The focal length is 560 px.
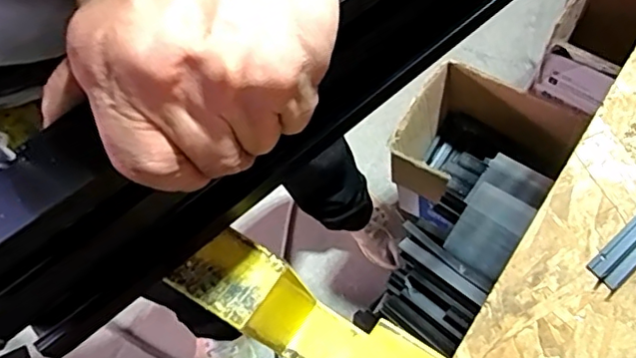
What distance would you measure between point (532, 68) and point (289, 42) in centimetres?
128.0

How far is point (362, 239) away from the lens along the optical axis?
119.5cm

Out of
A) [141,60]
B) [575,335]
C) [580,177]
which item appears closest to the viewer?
[141,60]

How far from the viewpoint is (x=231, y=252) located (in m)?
0.33

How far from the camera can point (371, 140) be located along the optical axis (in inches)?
52.77

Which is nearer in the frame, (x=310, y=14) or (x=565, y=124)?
(x=310, y=14)

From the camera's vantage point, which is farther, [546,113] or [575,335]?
[546,113]

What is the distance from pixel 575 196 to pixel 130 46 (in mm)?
227

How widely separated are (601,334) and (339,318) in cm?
18.6

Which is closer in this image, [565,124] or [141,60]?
[141,60]

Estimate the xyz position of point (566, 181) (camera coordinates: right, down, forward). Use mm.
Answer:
(142, 1, 298)

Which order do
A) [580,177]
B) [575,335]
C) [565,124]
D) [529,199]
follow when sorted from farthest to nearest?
[565,124]
[529,199]
[580,177]
[575,335]

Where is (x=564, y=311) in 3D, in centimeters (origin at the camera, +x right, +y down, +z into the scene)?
(12.8, 6.9, 26.9)

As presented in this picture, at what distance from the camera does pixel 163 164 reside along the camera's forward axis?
0.789 feet

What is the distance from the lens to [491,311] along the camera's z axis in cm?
27.6

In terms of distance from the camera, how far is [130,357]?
124.2 cm

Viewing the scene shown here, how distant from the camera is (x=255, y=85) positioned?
0.23m

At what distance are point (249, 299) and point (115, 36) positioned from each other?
0.15m

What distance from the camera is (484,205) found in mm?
713

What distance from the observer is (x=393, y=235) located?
3.912ft

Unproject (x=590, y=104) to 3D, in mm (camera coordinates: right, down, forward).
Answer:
(436, -121, 832)

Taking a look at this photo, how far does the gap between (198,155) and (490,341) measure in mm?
164

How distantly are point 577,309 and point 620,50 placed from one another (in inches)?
32.70
